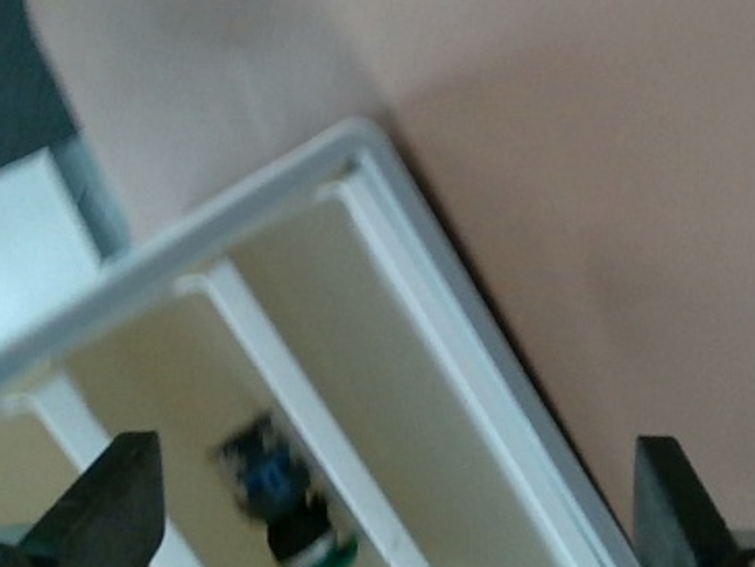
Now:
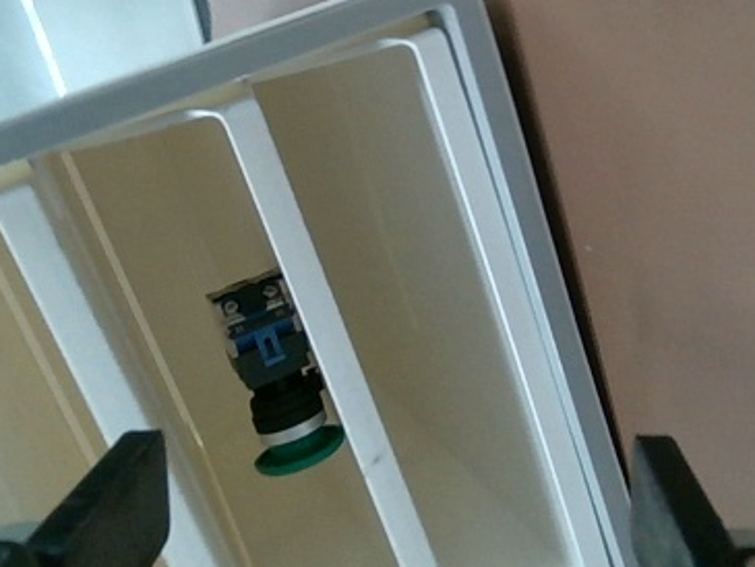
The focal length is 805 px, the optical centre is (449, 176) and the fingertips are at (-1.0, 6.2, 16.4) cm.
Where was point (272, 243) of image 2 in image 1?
[267, 380]
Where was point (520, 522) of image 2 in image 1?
out of view
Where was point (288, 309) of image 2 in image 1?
[283, 442]
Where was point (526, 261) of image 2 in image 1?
[477, 341]
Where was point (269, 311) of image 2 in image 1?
[267, 450]
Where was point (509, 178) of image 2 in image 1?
[447, 278]
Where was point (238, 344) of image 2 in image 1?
[247, 486]
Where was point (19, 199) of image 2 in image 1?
[56, 388]
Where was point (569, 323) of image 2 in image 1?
[527, 386]
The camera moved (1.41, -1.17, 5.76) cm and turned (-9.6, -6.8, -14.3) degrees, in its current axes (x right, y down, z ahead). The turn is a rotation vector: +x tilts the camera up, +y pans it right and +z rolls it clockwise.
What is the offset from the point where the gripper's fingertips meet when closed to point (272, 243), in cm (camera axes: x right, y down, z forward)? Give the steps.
Match in image 1: (267, 380)
Lens distortion: small
With the camera's turn undone = (267, 380) rotated by (9.6, 6.8, 14.3) degrees = (341, 202)
Parallax in x = 341 - 272 = 69 px
Pixels from centre = 341 - 449 = -108 px
Depth = (focal length * move right - pixels from centre * move ahead) / parallax = (805 * 1.41 - (-108) * 5.76) / 69 = (1135.05 - (-622.08)) / 69 = 1757.13 / 69 = 25.5 cm
Right of the camera = (x - centre x) * depth / focal length = (272 - 449) * 25.5 / 805 = -5.6 cm
Down from the camera = (y - centre y) * depth / focal length = (243 - 176) * 25.5 / 805 = 2.1 cm
Offset = (right, down, depth) - fingertips = (-5.6, 2.1, 25.5) - (-1.0, 6.2, 16.4) = (-4.6, -4.1, 9.1) cm
Between the fingers? no
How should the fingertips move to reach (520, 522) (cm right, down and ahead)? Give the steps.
Match in image 1: out of view, so can't triangulate
Depth: about 39.1 cm
Right of the camera = (x - centre x) * depth / focal length = (520 - 449) * 39.1 / 805 = 3.4 cm
Down from the camera = (y - centre y) * depth / focal length = (522 - 176) * 39.1 / 805 = 16.8 cm
Offset = (right, down, depth) - fingertips = (3.4, 16.8, 39.1) - (-1.0, 6.2, 16.4) = (4.4, 10.6, 22.7) cm
Between the fingers? no
